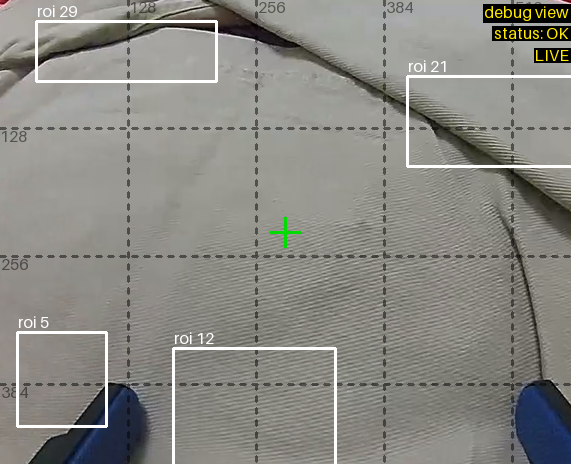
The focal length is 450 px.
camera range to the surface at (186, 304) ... 121 mm
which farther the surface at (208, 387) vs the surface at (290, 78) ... the surface at (290, 78)
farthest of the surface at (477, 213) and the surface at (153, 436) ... the surface at (477, 213)
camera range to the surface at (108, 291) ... 130 mm
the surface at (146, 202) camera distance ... 149 mm
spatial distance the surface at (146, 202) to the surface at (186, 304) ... 47 mm
